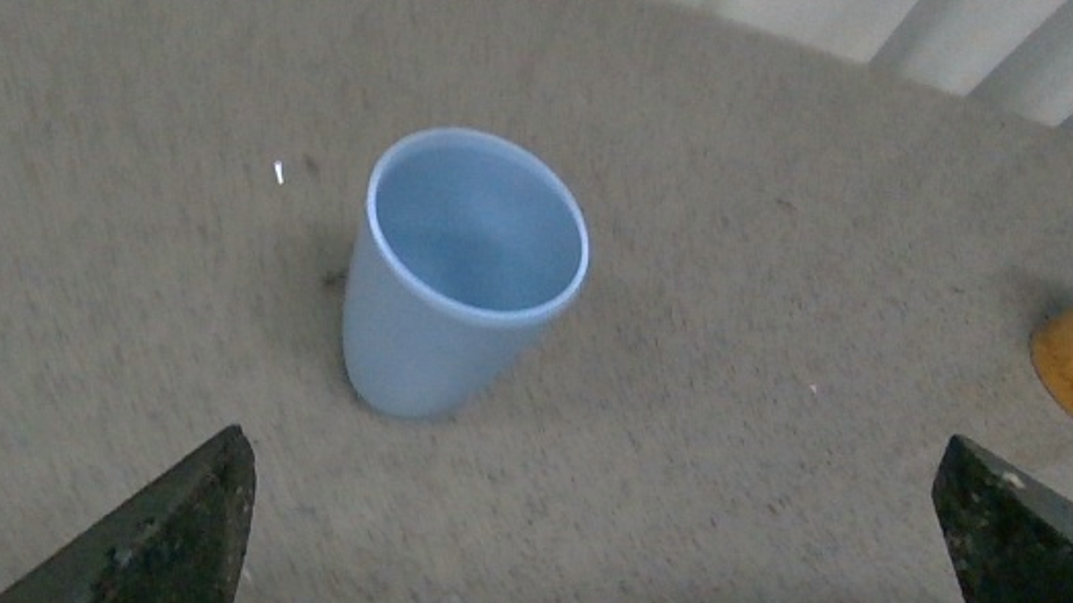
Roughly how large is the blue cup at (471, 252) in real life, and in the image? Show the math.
Physical size ~ 10.7 cm
Endpoints: (435, 414), (497, 139)
Apparent size = sqrt((497 - 435)**2 + (414 - 139)**2) = 282 px
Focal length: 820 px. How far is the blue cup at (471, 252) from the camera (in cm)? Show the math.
Depth = focal length * physical size / apparent size = 820 * 10.7 / 282 = 31.1 cm
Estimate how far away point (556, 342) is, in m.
0.391
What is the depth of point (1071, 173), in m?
0.690
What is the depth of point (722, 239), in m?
0.475
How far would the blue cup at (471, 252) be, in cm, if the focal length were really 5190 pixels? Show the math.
Depth = focal length * physical size / apparent size = 5190 * 10.7 / 282 = 196.9 cm
